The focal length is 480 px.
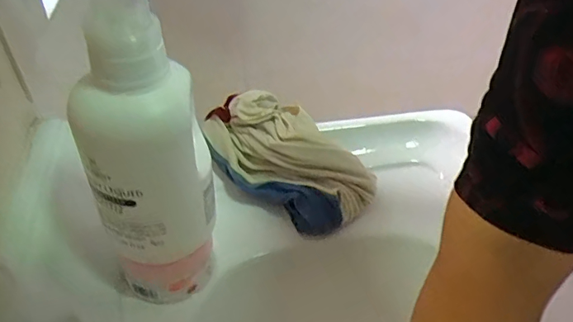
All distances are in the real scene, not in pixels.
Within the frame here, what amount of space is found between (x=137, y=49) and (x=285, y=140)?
0.222m

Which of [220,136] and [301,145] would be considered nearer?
[301,145]

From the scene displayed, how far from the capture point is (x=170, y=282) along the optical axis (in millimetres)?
406

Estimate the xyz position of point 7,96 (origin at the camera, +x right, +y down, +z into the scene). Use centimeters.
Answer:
(-23.3, -5.4, 39.6)

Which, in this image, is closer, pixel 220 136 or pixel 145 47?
pixel 145 47

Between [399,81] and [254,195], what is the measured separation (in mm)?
1247

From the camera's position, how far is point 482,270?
0.300m

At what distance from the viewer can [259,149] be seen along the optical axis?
0.506 m

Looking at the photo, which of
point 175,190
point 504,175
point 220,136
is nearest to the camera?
point 504,175

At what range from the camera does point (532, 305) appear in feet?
0.973

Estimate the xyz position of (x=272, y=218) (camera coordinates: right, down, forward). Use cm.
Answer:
(-1.5, 6.1, 50.7)

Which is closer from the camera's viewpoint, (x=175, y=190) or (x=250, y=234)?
(x=175, y=190)

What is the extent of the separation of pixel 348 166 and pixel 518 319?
23.2 centimetres

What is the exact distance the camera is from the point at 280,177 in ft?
1.638

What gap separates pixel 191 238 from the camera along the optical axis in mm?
382

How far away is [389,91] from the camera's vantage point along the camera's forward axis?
163.4 cm

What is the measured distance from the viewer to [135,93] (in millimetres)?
303

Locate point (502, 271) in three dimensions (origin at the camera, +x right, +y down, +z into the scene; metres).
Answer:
(0.135, 0.069, 0.297)

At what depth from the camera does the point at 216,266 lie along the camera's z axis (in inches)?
17.98

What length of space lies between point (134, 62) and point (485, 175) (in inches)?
8.55

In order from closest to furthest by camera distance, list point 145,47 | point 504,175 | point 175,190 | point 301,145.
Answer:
point 504,175
point 145,47
point 175,190
point 301,145

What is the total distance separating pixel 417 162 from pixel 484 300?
26.8 centimetres

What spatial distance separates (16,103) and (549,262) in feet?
1.390
